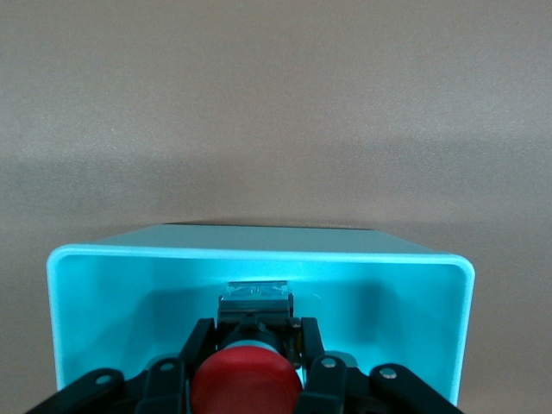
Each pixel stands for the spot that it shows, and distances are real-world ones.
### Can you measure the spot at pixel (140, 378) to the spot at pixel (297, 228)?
96 millimeters

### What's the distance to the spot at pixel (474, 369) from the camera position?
198 millimeters

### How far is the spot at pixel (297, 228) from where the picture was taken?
175 millimeters

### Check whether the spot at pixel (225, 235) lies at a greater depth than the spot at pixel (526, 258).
No

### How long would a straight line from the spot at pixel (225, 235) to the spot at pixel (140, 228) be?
60 millimeters

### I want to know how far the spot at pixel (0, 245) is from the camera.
178 millimeters

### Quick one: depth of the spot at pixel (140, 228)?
177 millimeters

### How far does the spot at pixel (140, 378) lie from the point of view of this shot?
116 millimeters

